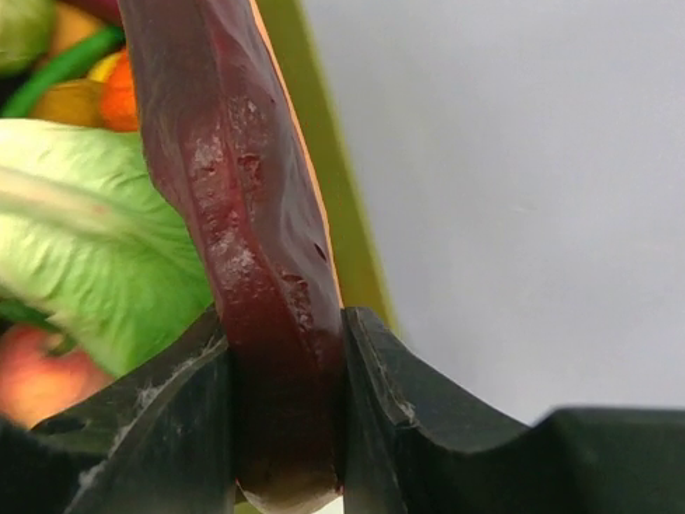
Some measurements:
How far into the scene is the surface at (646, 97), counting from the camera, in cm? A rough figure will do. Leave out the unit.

38

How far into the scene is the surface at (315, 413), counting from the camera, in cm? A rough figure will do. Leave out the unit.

11

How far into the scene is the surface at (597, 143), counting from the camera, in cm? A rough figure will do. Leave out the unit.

41

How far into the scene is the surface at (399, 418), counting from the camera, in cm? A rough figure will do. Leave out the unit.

8

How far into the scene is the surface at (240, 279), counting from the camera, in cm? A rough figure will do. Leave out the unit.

10

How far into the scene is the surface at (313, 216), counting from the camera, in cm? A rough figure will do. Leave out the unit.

11

